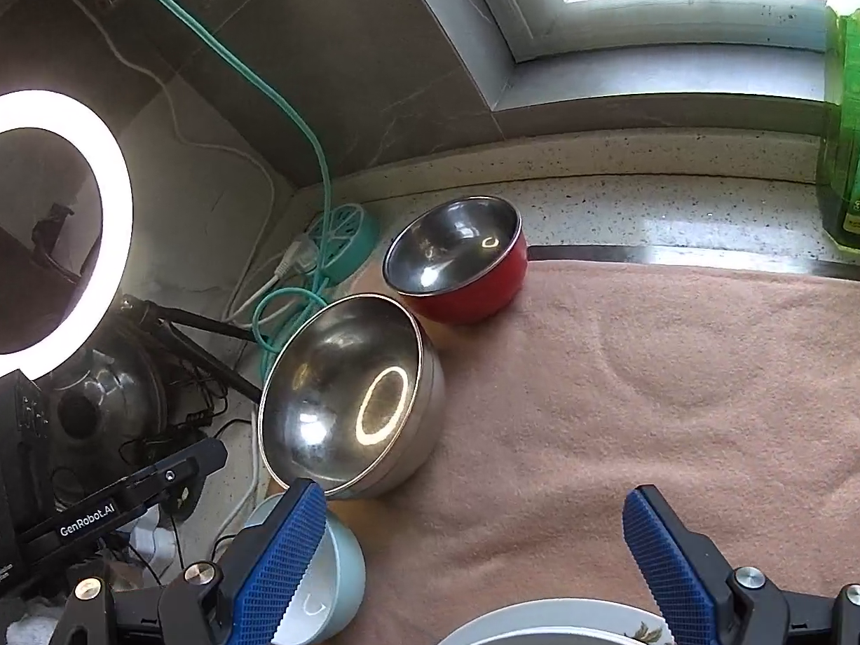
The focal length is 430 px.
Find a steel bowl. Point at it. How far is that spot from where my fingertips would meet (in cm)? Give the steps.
Where the fingertips would meet: at (474, 489), depth ≈ 12.9 cm
Steel bowl: at (455, 263), depth ≈ 34.1 cm
Forward = object depth - fingertip depth = 34.1 - 12.9 = 21.2 cm
Right of the fingertips ≈ -1.3 cm
Down from the fingertips ≈ -12.2 cm
Straight-line distance = sqrt(forward^2 + right^2 + down^2) = sqrt(21.2^2 + (-1.3)^2 + (-12.2)^2) = 24.5 cm
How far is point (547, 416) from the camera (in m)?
0.272
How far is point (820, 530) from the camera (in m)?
0.166
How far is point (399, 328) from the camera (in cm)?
27.9
